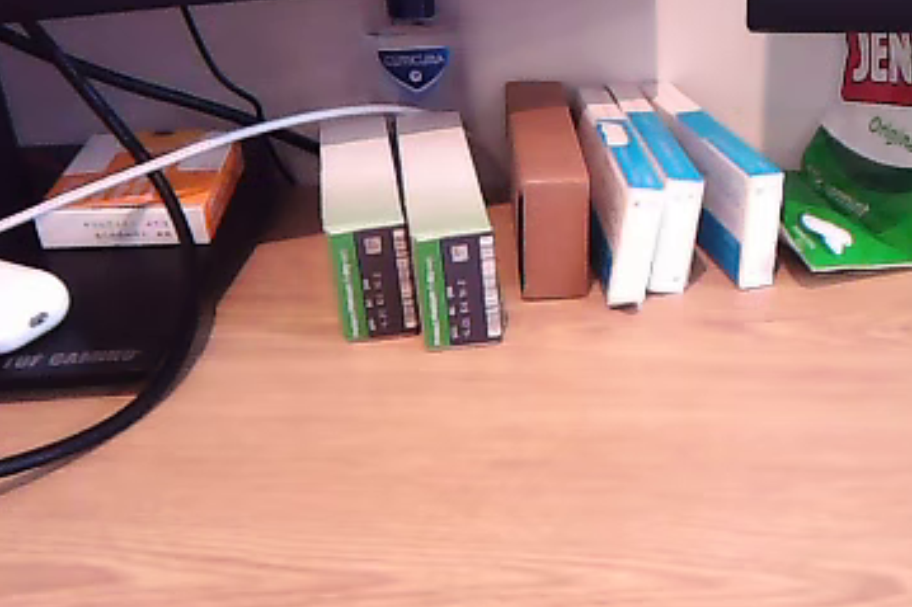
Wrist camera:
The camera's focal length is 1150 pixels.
Looking at the picture, what's the actual width of one of the small boxes? No need to be exact. Tell me briefly.
Answer:
Roughly 3 centimetres.
